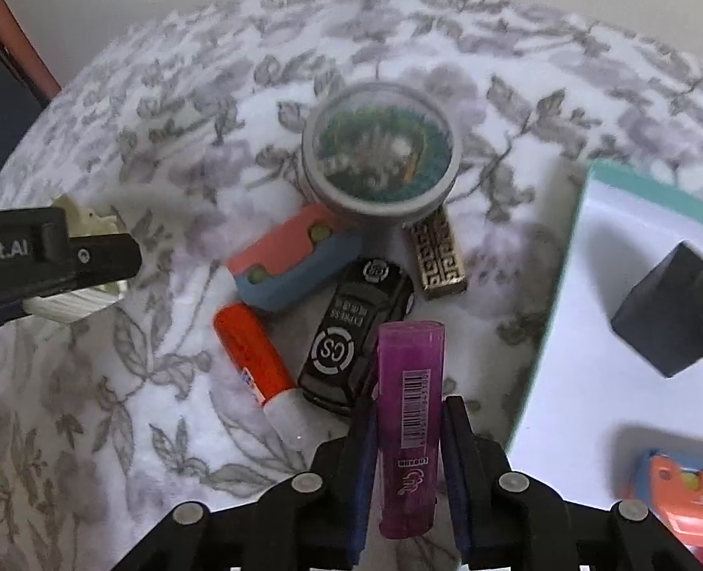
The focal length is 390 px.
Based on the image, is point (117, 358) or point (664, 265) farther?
point (117, 358)

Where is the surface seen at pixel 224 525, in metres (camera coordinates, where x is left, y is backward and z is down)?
(0.028, -0.067, 0.048)

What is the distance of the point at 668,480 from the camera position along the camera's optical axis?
0.319 ft

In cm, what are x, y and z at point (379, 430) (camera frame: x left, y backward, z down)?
(-0.8, -11.0, 4.3)

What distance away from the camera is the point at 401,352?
0.106 metres

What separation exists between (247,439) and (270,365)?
4.3 cm

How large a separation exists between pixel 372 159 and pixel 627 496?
185 millimetres

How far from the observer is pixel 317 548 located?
0.203 ft

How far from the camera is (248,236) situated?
0.744ft

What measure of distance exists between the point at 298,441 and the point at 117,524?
140mm

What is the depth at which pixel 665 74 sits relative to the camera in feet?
0.680

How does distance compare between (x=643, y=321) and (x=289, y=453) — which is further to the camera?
(x=289, y=453)

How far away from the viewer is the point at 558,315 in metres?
0.161

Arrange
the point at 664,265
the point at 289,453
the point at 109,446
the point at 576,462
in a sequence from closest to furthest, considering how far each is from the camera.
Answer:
the point at 664,265
the point at 576,462
the point at 289,453
the point at 109,446

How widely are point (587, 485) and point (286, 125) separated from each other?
0.280m

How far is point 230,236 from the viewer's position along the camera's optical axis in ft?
0.758

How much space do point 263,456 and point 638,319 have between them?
178 millimetres

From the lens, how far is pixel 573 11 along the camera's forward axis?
0.261 m

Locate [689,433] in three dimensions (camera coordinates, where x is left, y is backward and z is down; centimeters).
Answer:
(-15.0, -11.9, 6.7)

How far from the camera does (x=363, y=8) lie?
12.67 inches

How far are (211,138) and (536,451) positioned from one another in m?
0.298

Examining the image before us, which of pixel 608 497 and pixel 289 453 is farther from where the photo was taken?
pixel 289 453

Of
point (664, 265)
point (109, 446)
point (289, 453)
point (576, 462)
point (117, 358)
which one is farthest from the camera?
point (117, 358)
